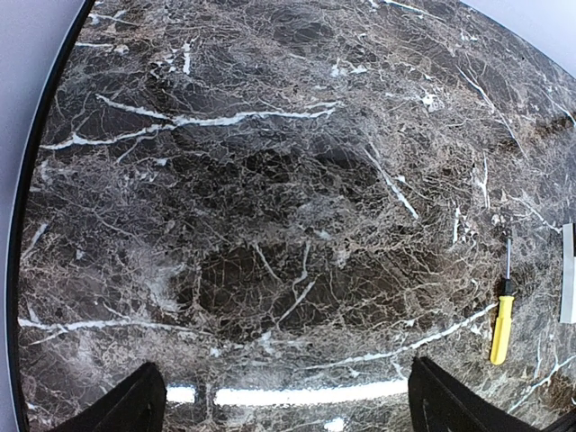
- the depth at the spot at pixel (53, 246)? No need to be exact. Reply in plain English.
- The camera is 214 mm from the spot at pixel (53, 246).
- Find the depth of the spot at pixel (332, 14). No need to be exact. Reply in plain English.
- 302 mm from the camera.
- Give the depth of the spot at pixel (129, 273) relative to the camera. No need to be exact. Reply in plain English.
- Maybe 226 mm.
- Give the depth of the spot at pixel (279, 279) relative to the camera. No need to be exact. Reply in plain English.
- Depth: 248 mm.
- Depth estimate for the spot at pixel (24, 124), please. No need to be exact. Reply in plain English.
- Its depth is about 204 mm.
- Depth estimate for the spot at pixel (132, 69), please. No need to be exact. Reply in plain English.
- It's about 249 mm away.
- Roughly how far is the spot at pixel (150, 262) from the spot at pixel (53, 246) in the actual scene? No need to be exact. Reply in plain English.
- Best guess: 93 mm.
